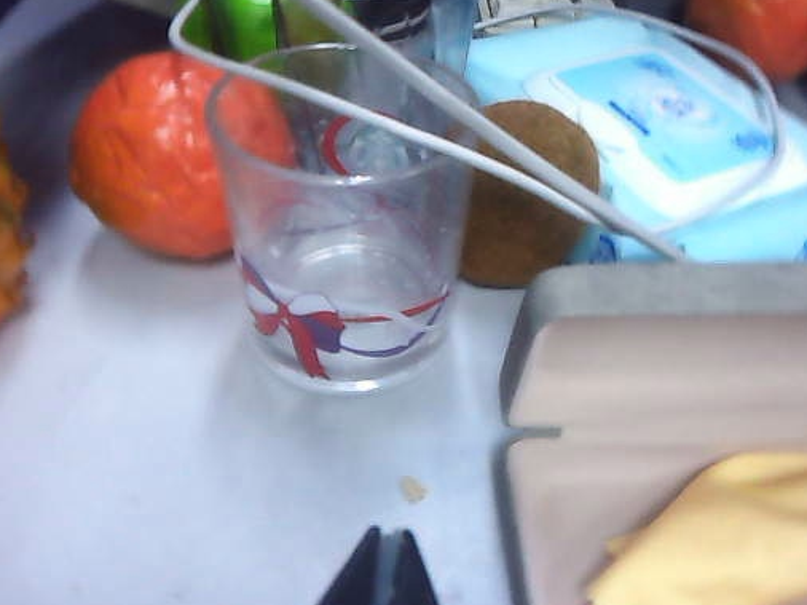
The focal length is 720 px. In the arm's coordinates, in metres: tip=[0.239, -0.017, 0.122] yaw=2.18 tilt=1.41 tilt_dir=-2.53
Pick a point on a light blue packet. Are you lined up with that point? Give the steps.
Light blue packet: pixel (686, 150)
Where the gripper would land if lowered straight down: below the picture
Gap right in the picture ≈ 0.102 m
Gap up in the picture ≈ 0.208 m
Picture right, in the arm's axes = (cos(yaw), sin(yaw)) = (cos(2.18), sin(2.18)) = (-0.572, 0.820)
Picture up, in the arm's axes = (-sin(yaw), cos(yaw)) = (-0.820, -0.572)
Move = gap right × picture right + gap up × picture up = 0.102 × (-0.572, 0.820) + 0.208 × (-0.820, -0.572) = (-0.229, -0.035) m
New position = tip + move = (0.239, -0.017) + (-0.229, -0.035) = (0.010, -0.052) m
Length of the move = √((-0.229)² + (-0.035)²) = 0.232 m
Lined up (within 0.02 m)? 0.232 ≥ 0.02, so no
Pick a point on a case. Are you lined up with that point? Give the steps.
Case: pixel (702, 328)
Where the gripper would land if lowered straight down: below the picture
Gap right in the picture ≈ 0.070 m
Gap up in the picture ≈ 0.079 m
Picture right, in the arm's axes = (cos(yaw), sin(yaw)) = (cos(2.18), sin(2.18)) = (-0.572, 0.820)
Picture up, in the arm's axes = (-sin(yaw), cos(yaw)) = (-0.820, -0.572)
Move = gap right × picture right + gap up × picture up = 0.070 × (-0.572, 0.820) + 0.079 × (-0.820, -0.572) = (-0.105, 0.012) m
New position = tip + move = (0.239, -0.017) + (-0.105, 0.012) = (0.134, -0.005) m
Length of the move = √((-0.105)² + 0.012²) = 0.106 m
Lined up (within 0.02 m)? 0.106 ≥ 0.02, so no
